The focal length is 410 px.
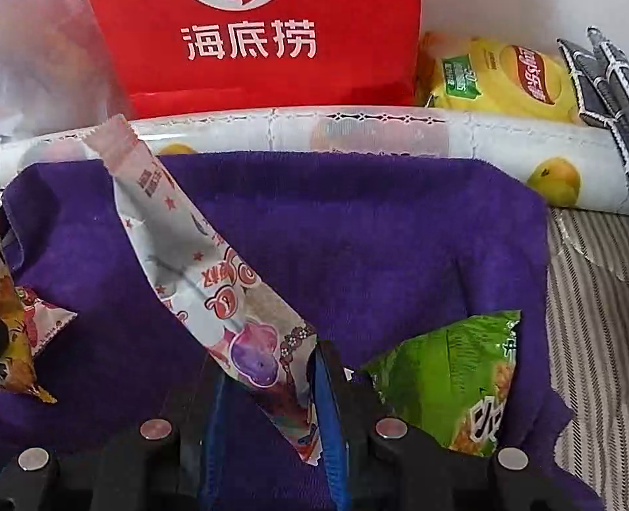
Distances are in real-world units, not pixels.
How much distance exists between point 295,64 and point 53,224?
209 millimetres

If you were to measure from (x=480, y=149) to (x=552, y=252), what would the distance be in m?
0.079

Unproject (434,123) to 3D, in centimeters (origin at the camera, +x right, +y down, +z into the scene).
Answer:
(7.4, -7.9, 22.9)

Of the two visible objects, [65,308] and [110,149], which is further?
[65,308]

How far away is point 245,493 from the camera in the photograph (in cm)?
14.7

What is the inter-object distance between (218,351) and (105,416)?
118mm

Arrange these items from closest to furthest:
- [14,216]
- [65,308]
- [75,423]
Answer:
[75,423], [65,308], [14,216]

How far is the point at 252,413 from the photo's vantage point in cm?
17.0

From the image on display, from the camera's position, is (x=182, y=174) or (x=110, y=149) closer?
(x=110, y=149)

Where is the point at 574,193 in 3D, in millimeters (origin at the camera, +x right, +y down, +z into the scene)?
(173, -39, 226)

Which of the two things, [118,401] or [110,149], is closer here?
[110,149]

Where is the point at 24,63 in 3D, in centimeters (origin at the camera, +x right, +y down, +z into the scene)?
(-22.8, -15.5, 23.6)

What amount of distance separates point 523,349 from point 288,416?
9.8 centimetres

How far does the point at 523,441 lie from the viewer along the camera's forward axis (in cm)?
12.3

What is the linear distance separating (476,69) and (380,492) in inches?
11.81

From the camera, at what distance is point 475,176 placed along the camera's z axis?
21.8 centimetres

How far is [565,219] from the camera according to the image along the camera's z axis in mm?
243

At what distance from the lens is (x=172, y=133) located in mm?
245

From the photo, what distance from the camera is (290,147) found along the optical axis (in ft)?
0.776

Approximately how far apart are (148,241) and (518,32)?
1.194 ft

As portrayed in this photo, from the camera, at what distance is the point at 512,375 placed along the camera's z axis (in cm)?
13.3

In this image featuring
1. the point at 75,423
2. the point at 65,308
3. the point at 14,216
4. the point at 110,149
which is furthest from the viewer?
the point at 14,216

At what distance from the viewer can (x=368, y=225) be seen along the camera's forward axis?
234mm
